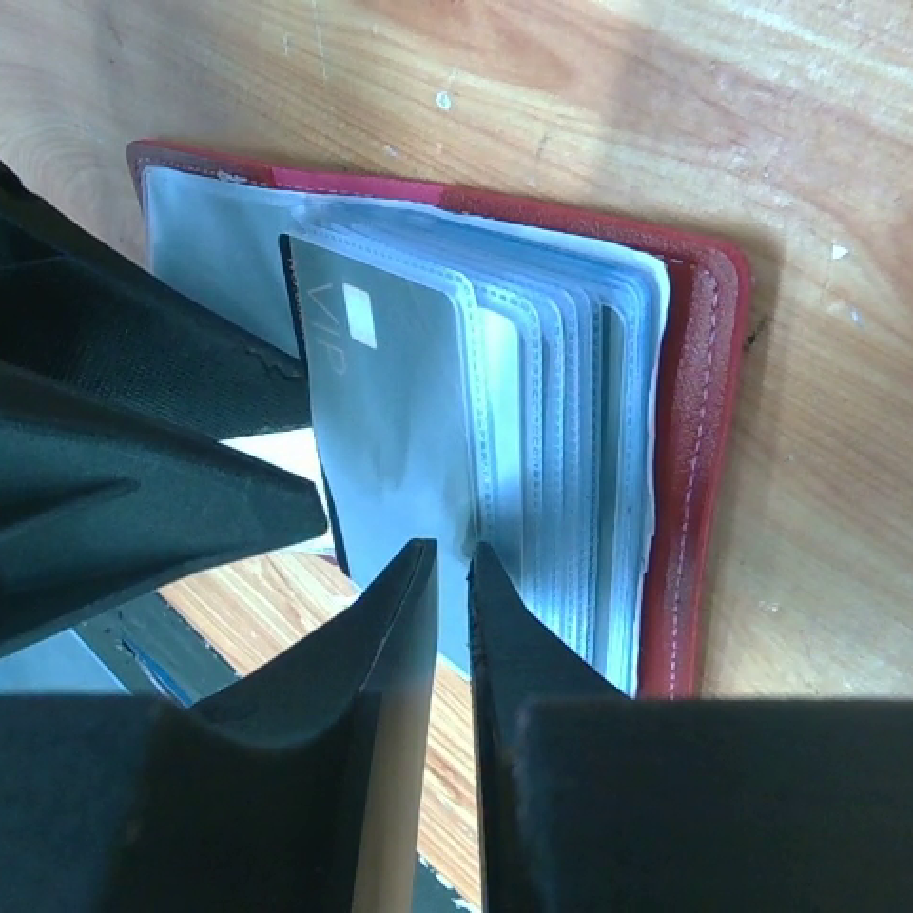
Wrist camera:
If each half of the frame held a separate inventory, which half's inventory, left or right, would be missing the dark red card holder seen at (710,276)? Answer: left
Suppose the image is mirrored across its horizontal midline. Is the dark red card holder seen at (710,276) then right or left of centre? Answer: right
